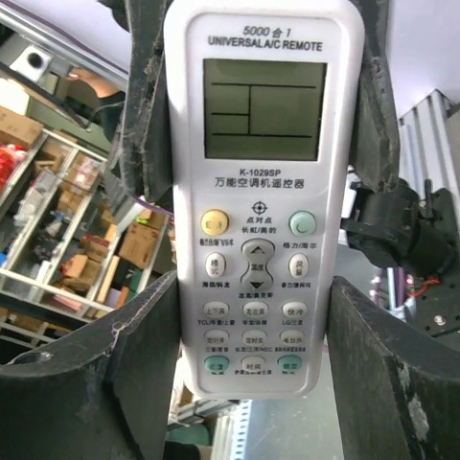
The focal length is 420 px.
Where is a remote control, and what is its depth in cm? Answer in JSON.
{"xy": [264, 57], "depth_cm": 10.2}
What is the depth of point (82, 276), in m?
3.486
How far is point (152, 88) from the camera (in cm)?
10.3
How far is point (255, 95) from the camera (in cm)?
10.5
